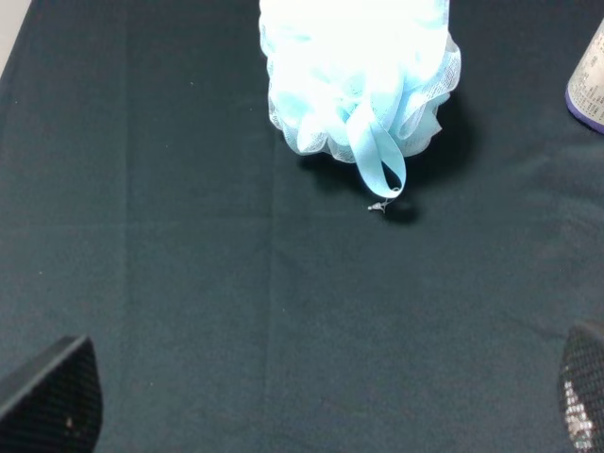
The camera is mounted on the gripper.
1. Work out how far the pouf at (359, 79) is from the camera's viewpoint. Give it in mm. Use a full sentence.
The camera is separated from the pouf at (359, 79) by 372 mm.
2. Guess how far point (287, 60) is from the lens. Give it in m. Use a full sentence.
The z-distance from the camera to point (287, 60) is 0.387 m.
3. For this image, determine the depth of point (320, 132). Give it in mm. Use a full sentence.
Point (320, 132) appears at a camera distance of 387 mm.
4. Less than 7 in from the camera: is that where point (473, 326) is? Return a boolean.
false
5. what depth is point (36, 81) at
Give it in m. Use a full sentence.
From where the picture was taken, point (36, 81) is about 0.477 m away.
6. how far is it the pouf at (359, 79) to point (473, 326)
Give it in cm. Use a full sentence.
In the real scene, the pouf at (359, 79) and point (473, 326) are separated by 17.3 cm, point to point.
